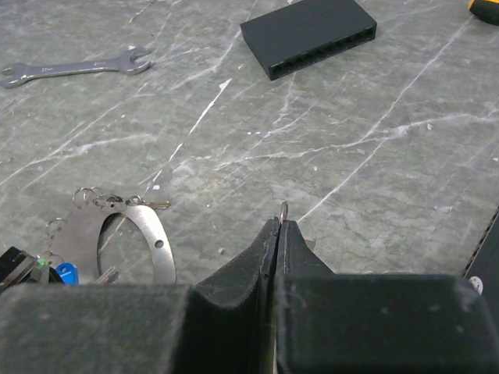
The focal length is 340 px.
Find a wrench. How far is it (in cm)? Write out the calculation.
Location: (23, 73)
Edge pixels: (9, 77), (133, 61)
Apparent size = sqrt((133 - 9)^2 + (77 - 61)^2) = 125 px
Real size ≈ 18.8 cm
Depth = focal length * real size / apparent size = 340 * 18.8 / 125 = 51.1 cm
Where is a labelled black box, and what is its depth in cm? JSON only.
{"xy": [315, 28], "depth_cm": 44.9}
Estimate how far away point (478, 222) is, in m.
0.326
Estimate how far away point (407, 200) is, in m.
0.344
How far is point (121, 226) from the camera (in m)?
0.358
